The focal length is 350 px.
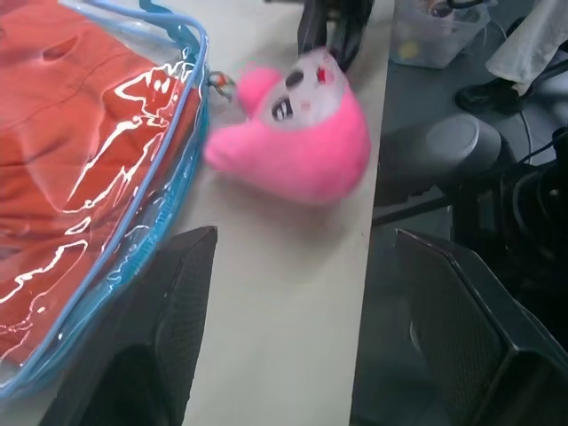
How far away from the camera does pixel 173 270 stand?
0.07 m

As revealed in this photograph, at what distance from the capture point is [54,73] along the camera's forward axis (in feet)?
0.69

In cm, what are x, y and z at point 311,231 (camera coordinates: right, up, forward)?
(1.8, -1.1, 23.4)

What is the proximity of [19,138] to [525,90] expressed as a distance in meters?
1.25

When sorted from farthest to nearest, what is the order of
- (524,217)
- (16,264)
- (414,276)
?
(524,217) > (16,264) > (414,276)

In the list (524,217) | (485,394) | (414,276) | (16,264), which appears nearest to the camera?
(485,394)

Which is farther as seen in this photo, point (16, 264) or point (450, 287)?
point (16, 264)

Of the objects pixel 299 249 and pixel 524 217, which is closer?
pixel 299 249

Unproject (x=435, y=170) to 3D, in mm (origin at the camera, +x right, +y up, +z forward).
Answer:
(184, 53, 425)

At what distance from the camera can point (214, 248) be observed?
0.327 feet

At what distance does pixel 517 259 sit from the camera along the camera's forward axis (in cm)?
35.1

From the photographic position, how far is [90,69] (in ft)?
0.70

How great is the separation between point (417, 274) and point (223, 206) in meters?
0.16

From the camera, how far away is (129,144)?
0.20 m

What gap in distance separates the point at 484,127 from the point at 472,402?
415mm

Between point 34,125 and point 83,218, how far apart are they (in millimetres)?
63

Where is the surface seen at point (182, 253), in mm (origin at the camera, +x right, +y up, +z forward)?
(-22, -8, 76)

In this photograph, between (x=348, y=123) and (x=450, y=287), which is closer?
(x=450, y=287)

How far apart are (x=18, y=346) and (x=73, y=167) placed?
9.3 centimetres

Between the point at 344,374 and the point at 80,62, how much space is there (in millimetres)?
246

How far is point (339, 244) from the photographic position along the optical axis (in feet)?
0.77

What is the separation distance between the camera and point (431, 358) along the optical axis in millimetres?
77

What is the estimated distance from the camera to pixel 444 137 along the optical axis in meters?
0.42
